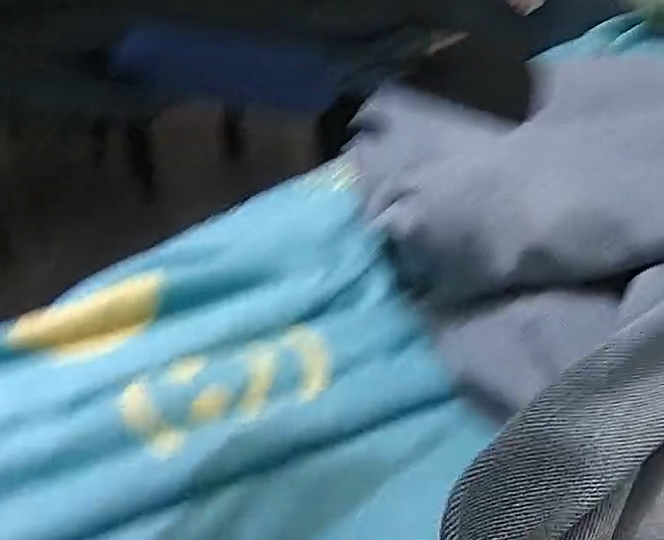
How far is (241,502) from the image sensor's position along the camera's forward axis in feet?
0.731

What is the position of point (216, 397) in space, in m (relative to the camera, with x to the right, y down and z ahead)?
(-0.040, 0.043, 0.254)

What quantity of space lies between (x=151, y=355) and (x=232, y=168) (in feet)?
3.977

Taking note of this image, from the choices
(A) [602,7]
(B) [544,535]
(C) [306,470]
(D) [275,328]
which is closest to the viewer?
(B) [544,535]

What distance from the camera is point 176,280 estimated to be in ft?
1.061

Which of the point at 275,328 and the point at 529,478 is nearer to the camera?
the point at 529,478

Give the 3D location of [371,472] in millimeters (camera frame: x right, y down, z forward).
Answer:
(12, 63, 229)

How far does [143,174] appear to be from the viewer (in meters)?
1.398

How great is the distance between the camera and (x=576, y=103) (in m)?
0.349

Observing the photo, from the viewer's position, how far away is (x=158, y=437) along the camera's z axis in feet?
0.792

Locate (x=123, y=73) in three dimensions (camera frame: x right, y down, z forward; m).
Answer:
(-0.045, -0.042, 0.151)

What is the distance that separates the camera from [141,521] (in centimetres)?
22.0

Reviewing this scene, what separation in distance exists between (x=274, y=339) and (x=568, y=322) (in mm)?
109

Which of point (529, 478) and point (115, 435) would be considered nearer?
point (529, 478)

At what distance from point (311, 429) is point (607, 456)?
0.374 ft

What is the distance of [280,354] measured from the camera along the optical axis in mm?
273

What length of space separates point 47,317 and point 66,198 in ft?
4.130

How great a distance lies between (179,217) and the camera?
1.323 m

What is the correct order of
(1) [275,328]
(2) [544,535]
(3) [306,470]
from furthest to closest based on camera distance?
(1) [275,328] > (3) [306,470] > (2) [544,535]

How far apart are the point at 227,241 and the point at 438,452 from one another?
0.622 ft

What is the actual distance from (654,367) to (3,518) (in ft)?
0.661

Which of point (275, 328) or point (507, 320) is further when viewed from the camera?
point (275, 328)

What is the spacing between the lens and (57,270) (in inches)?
48.65
